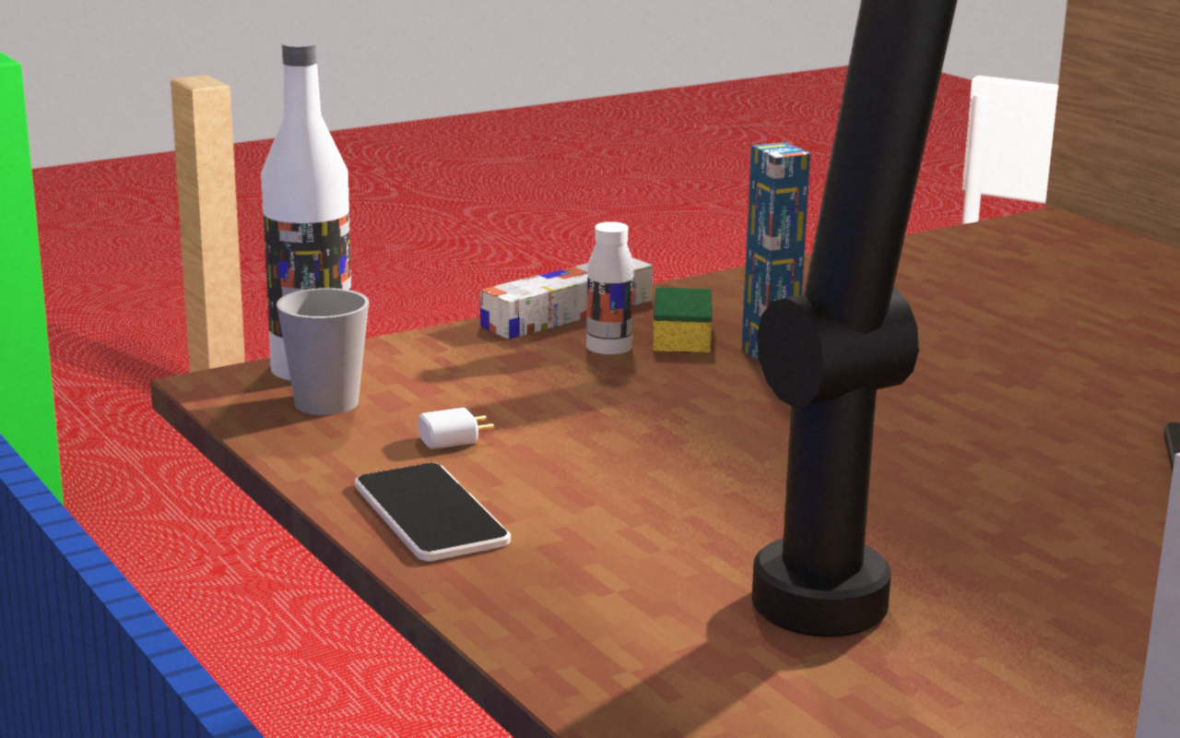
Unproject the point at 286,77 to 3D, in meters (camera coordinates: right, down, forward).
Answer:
(-0.264, -0.254, 1.597)

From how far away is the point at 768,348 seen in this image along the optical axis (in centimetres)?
121.5

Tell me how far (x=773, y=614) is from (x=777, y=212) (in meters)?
0.527

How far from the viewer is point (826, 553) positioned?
1.239m

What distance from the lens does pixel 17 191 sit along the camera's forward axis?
323.0cm

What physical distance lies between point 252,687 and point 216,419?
1.446 meters

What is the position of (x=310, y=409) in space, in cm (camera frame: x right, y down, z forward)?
(-24.3, 3.5, 159.5)

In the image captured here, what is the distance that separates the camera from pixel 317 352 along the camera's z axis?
5.140 feet

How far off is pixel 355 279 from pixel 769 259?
328.8 centimetres

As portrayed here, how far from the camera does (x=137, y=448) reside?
3.814 metres

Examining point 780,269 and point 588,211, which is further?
point 588,211

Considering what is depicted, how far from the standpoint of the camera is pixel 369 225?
210.69 inches

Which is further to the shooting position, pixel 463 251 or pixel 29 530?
pixel 463 251

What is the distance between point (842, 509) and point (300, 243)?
614mm

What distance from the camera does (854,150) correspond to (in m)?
1.123

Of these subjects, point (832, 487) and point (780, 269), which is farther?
point (780, 269)

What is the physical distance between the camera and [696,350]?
175.2 cm
